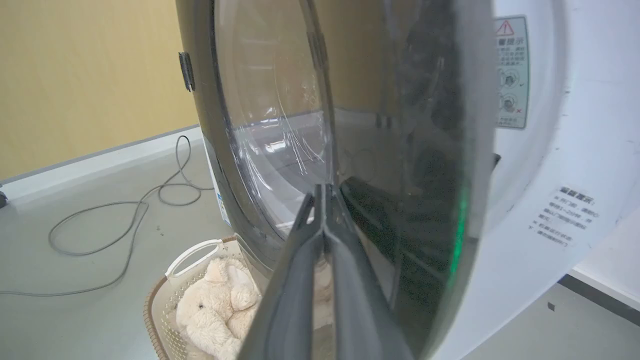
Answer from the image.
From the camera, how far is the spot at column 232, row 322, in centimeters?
Roughly 42.5 centimeters
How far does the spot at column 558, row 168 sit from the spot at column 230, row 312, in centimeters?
Roughly 49.2 centimeters
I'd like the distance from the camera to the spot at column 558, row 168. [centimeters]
Roughly 16.8 centimeters
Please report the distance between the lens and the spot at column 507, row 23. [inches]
Roughly 6.5 inches
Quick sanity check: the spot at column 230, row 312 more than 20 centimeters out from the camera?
Yes
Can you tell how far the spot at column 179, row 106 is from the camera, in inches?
Roughly 40.1 inches
